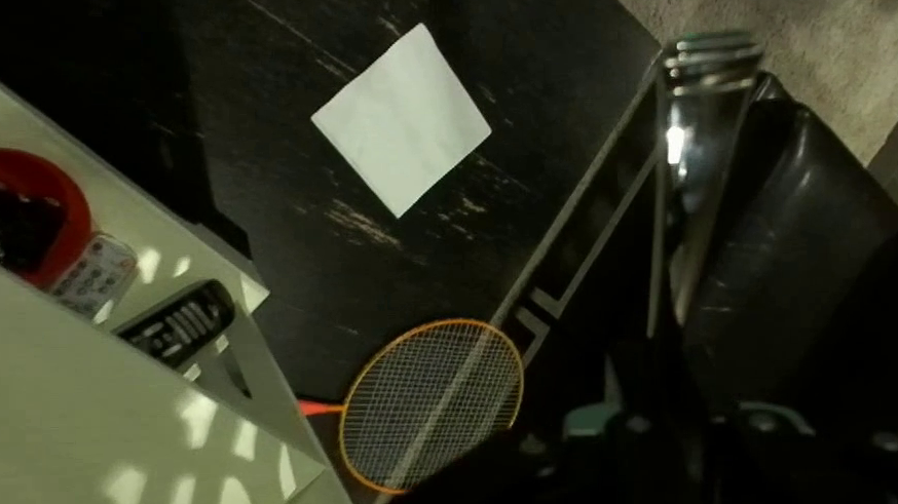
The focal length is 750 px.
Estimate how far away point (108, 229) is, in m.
0.70
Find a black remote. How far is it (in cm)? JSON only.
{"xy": [187, 321], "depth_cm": 74.7}
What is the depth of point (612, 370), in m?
0.16
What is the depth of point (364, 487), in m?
1.11
